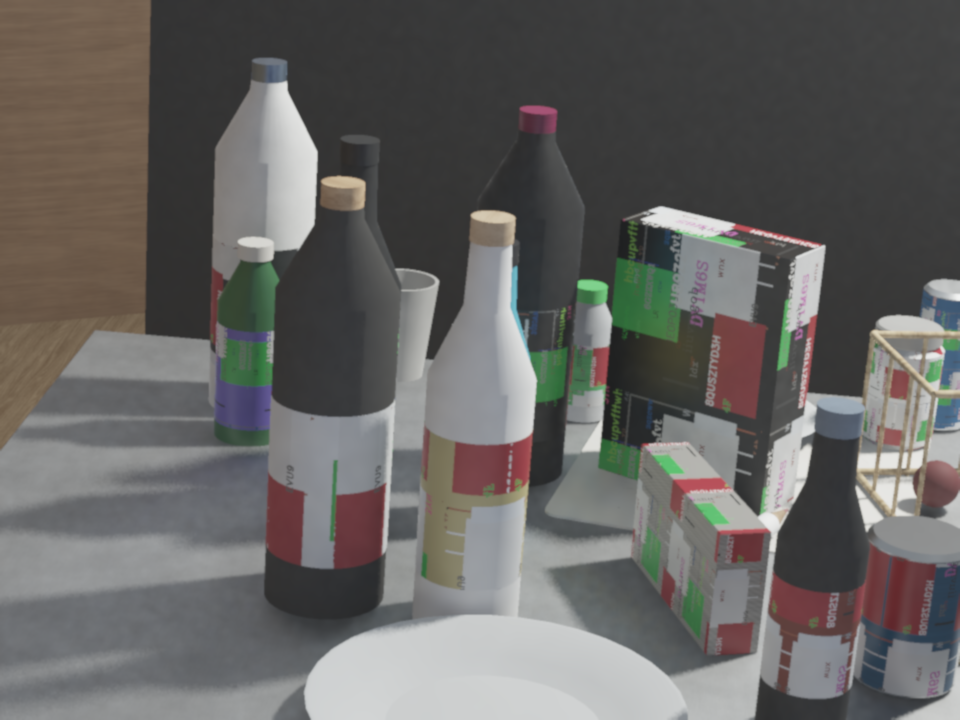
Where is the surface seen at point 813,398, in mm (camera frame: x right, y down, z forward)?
(318, 37, 2063)

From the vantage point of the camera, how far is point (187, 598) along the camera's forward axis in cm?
156.3

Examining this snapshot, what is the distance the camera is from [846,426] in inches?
53.15

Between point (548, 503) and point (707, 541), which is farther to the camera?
point (548, 503)

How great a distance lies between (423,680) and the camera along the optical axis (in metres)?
1.458

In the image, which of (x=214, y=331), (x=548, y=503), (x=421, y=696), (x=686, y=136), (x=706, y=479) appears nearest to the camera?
(x=421, y=696)

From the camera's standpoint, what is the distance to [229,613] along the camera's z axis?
5.068ft

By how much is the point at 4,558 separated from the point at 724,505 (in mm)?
533

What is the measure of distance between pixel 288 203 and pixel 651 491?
437 millimetres

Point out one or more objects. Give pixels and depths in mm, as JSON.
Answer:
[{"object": "jar", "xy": [901, 382], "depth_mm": 1914}, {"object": "box", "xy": [711, 349], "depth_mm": 1755}]

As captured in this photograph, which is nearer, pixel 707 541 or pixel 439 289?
pixel 707 541

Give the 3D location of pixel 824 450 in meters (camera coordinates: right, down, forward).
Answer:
(0.217, 0.057, 1.359)

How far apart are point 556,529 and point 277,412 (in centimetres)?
30.8

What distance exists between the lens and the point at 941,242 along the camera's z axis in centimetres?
230.4

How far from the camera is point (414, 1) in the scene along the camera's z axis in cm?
226.3

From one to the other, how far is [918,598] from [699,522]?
167mm

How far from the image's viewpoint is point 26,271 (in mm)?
4455

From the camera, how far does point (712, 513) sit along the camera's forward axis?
153.3cm
